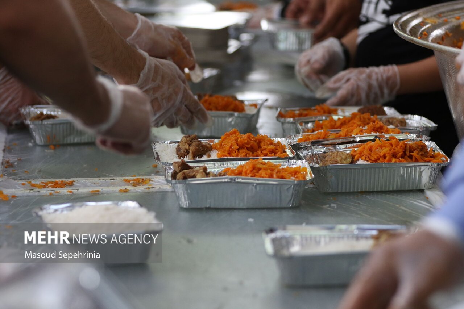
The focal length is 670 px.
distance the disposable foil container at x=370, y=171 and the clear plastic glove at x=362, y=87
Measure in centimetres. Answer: 39.7
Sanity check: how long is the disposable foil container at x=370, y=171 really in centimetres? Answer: 18.8
